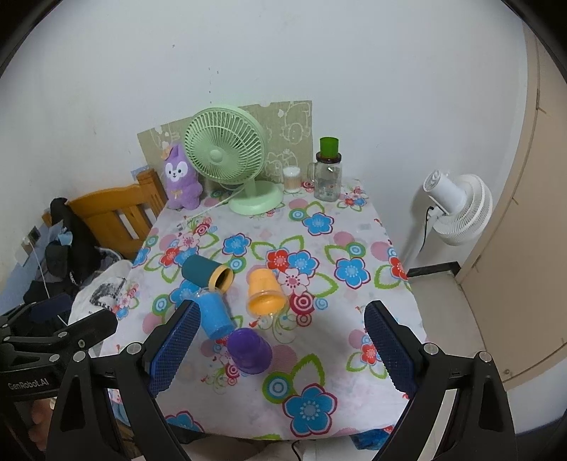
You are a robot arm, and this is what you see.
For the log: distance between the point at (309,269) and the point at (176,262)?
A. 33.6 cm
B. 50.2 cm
A. 33.6 cm
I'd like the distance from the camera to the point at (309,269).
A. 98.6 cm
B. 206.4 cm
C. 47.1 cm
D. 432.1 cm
C. 47.1 cm
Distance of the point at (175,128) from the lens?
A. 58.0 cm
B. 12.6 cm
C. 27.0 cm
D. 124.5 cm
A. 58.0 cm
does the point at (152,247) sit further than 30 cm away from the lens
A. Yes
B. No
A. Yes
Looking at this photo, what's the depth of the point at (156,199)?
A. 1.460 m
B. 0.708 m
B. 0.708 m
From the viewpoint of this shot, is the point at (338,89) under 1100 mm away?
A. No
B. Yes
B. Yes
